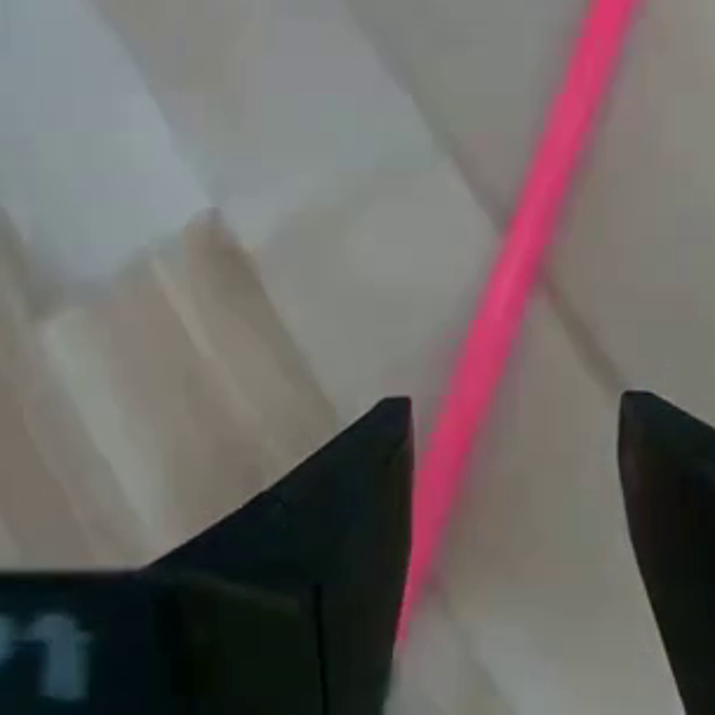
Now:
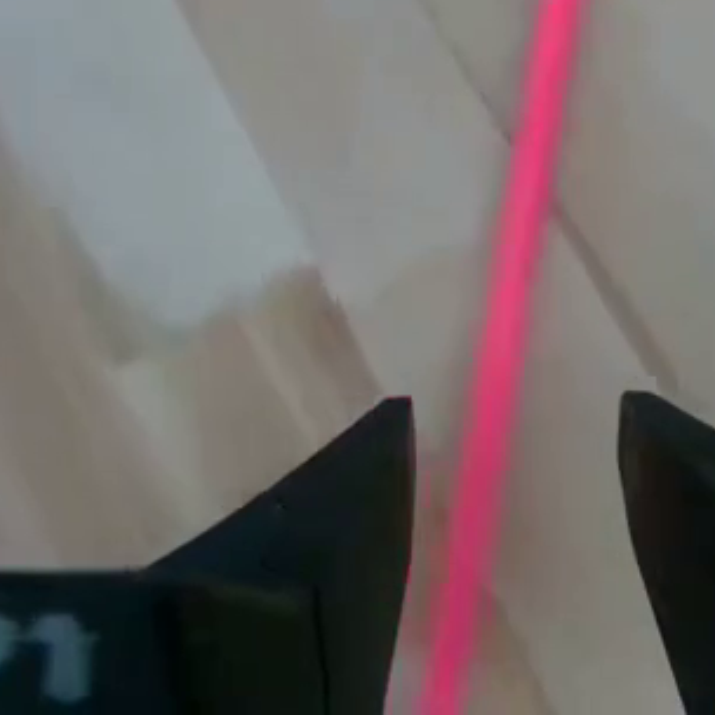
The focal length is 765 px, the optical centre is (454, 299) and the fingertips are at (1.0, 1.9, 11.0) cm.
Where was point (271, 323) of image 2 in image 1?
[183, 275]
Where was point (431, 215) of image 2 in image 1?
[327, 154]
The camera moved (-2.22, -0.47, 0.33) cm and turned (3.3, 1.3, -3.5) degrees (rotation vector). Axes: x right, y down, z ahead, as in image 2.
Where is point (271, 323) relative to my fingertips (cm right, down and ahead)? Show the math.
Same point in image 1: (183, 275)
Lens distortion: small
Corrected for the turn = (183, 275) rotated by (-3.3, -1.3, 3.5) degrees = (164, 302)
Parallax in x = 164 - 271 = -107 px
Pixels from centre = 164 - 454 = -290 px
Depth = (focal length · move right - pixels from centre · move ahead) / parallax = (765 · (-2.22) - (-290) · 0.33) / (-107) = (-1698.3 - (-95.7)) / (-107) = -1602.6 / (-107) = 15.0 cm
Right of the camera = (x - centre x) · depth / focal length = (271 - 454) · 15.0 / 765 = -3.6 cm
Down from the camera = (y - centre y) · depth / focal length = (323 - 299) · 15.0 / 765 = 0.5 cm
Offset = (right, down, depth) - fingertips = (-3.6, 0.5, 15.0) - (1.0, 1.9, 11.0) = (-4.6, -1.4, 4.0) cm
Between the fingers? no
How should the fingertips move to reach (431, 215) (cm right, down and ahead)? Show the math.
Same point in image 1: (327, 154)
Lens distortion: small
Corrected for the turn = (327, 154) rotated by (-3.3, -1.3, 3.5) degrees = (318, 191)
Parallax in x = 318 - 431 = -113 px
Pixels from centre = 318 - 454 = -136 px
Depth = (focal length · move right - pixels from centre · move ahead) / parallax = (765 · (-2.22) - (-136) · 0.33) / (-113) = (-1698.3 - (-44.88)) / (-113) = -1653.42 / (-113) = 14.6 cm
Right of the camera = (x - centre x) · depth / focal length = (431 - 454) · 14.6 / 765 = -0.4 cm
Down from the camera = (y - centre y) · depth / focal length = (215 - 299) · 14.6 / 765 = -1.6 cm
Offset = (right, down, depth) - fingertips = (-0.4, -1.6, 14.6) - (1.0, 1.9, 11.0) = (-1.4, -3.5, 3.6) cm
Between the fingers? no
